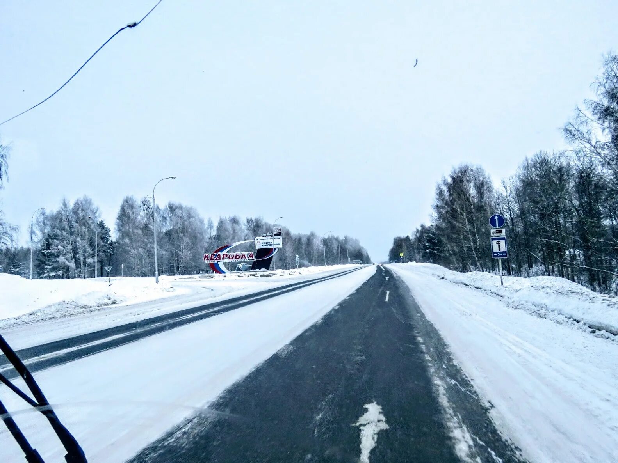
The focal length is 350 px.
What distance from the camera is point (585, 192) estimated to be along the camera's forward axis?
2364 cm

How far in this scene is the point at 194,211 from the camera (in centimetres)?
7944

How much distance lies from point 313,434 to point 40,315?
48.7 ft

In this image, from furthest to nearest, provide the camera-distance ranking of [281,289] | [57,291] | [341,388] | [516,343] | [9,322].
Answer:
[281,289] > [57,291] > [9,322] > [516,343] > [341,388]

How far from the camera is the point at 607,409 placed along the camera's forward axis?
3789 millimetres

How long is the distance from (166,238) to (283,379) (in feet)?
258

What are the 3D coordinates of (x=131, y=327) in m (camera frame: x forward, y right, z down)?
(9.53, -4.78, 2.58)

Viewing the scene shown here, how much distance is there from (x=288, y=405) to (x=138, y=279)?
1401 inches

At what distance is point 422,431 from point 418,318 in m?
6.73

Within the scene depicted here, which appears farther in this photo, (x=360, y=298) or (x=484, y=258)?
(x=484, y=258)

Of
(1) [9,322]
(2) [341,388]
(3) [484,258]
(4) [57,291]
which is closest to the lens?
(2) [341,388]

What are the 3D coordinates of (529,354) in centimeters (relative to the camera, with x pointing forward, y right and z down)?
(593, 369, 206)

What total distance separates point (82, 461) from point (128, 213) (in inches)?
3070

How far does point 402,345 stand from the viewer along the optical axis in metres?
6.69

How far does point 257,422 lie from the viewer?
3.58 m

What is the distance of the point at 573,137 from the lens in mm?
17281

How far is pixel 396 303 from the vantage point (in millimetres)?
13062

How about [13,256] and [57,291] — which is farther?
[13,256]

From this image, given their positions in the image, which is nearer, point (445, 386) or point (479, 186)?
point (445, 386)

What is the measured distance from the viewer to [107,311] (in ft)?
47.2

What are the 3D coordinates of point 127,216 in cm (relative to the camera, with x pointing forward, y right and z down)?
(7169, -3681, -308)

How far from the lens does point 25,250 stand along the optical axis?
78.8 metres

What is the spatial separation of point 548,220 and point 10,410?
33.5m
